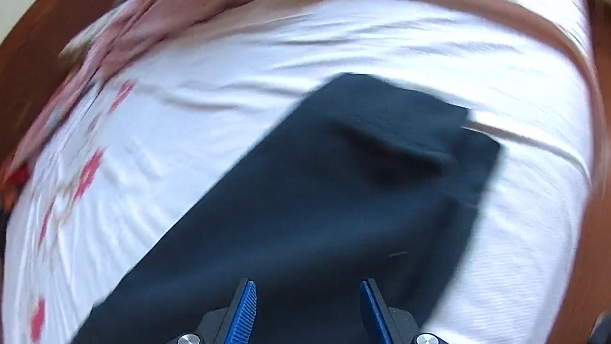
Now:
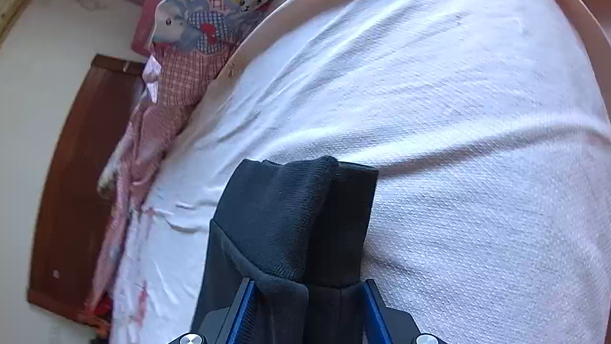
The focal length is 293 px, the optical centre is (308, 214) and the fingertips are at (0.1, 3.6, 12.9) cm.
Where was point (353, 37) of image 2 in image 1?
[462, 38]
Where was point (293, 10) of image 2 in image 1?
out of view
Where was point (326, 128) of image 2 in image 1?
[431, 82]
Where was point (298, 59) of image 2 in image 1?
[406, 23]
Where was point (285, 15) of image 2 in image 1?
out of view
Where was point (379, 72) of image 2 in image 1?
[477, 69]
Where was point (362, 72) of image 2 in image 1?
[464, 63]
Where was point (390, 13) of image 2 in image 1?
[494, 41]
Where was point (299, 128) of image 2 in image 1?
[404, 70]
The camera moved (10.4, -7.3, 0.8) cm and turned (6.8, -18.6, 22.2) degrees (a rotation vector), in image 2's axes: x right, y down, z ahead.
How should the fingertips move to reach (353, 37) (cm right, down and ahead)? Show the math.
Same point in image 1: (462, 38)
Lens distortion: too large to triangulate
Depth ≈ 17.2 cm
Right of the camera ≈ 3.1 cm
Down from the camera ≈ -12.1 cm
Offset = (right, down, depth) - fingertips = (3.1, -12.1, 17.2) - (0.1, 3.6, 12.9) = (3.0, -15.7, 4.3) cm
Between the fingers? no
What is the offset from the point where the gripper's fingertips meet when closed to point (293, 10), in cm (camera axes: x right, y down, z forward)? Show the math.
Same point in image 1: out of view, so can't triangulate
Depth ≈ 23.9 cm
Right of the camera ≈ -1.5 cm
Down from the camera ≈ -20.2 cm
Offset = (right, down, depth) - fingertips = (-1.5, -20.2, 23.9) - (0.1, 3.6, 12.9) = (-1.6, -23.8, 11.0) cm
Between the fingers? no
